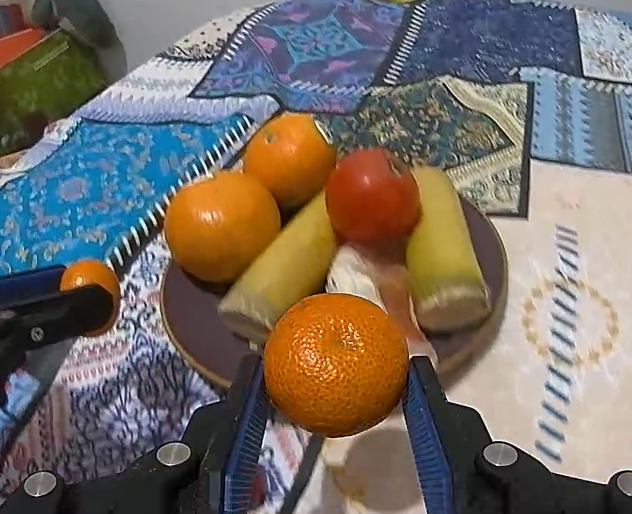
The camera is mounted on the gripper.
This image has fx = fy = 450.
How much farther from the camera is the point at (155,37) than the point at (212,288)?
Options: 158.1cm | 112.3cm
112.3cm
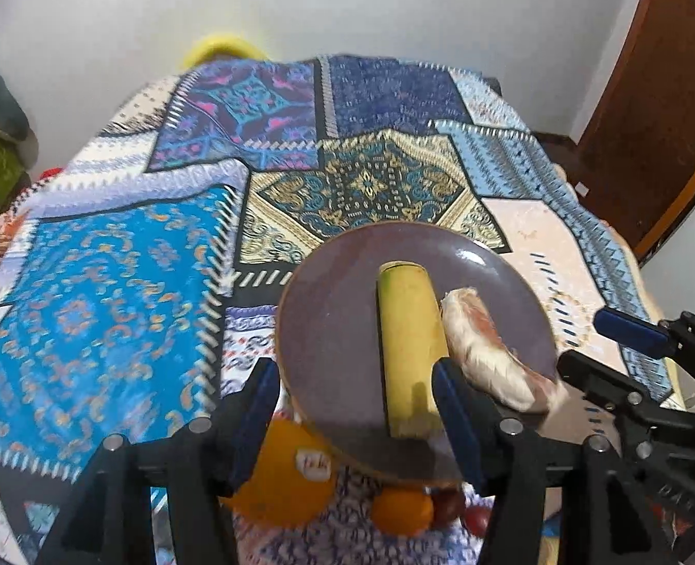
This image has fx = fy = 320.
How much farther from the camera is the point at (613,182) than the point at (497,427)?
Options: 126.3cm | 181.2cm
126.3cm
